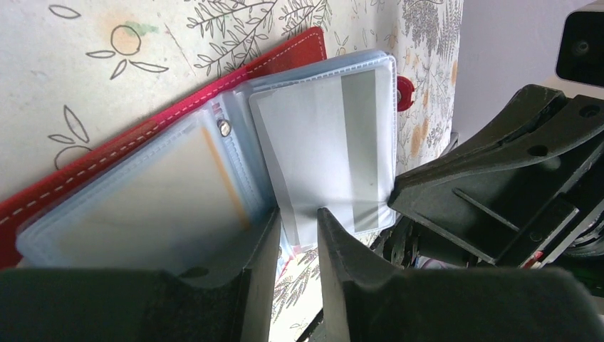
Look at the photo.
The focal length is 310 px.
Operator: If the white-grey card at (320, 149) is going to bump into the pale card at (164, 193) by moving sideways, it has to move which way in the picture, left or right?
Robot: left
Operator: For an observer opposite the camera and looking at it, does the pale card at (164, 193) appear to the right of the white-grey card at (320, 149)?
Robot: yes
